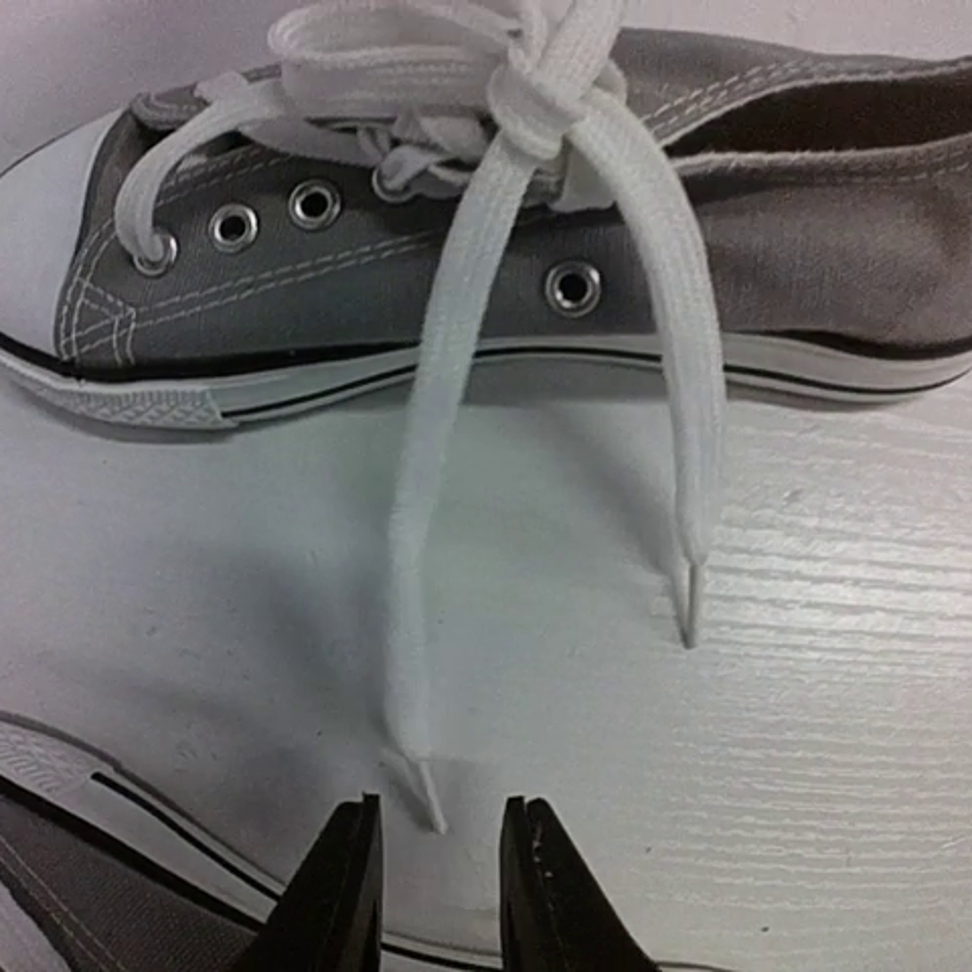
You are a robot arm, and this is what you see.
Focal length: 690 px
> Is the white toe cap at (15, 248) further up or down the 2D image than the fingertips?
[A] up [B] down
[A]
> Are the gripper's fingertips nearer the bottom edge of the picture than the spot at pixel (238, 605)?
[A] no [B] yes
[B]
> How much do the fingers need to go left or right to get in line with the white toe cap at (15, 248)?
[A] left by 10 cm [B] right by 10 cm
[A]
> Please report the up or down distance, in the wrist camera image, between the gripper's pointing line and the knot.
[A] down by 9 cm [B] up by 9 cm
[B]
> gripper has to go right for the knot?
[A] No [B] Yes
[B]
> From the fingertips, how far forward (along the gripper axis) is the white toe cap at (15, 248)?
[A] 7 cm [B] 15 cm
[A]
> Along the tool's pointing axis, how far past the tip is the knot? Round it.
3 cm
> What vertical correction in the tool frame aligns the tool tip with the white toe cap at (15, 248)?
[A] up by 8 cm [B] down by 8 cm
[A]
